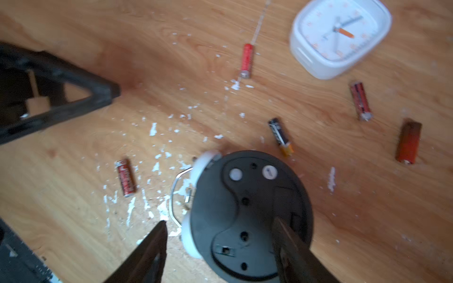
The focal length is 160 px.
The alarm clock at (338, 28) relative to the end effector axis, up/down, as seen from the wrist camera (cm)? up: 11.3
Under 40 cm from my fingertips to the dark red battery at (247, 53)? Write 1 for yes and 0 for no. 1
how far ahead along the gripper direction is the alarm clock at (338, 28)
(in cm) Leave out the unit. 17.3
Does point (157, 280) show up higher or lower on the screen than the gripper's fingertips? lower
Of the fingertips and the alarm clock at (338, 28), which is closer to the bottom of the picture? the fingertips
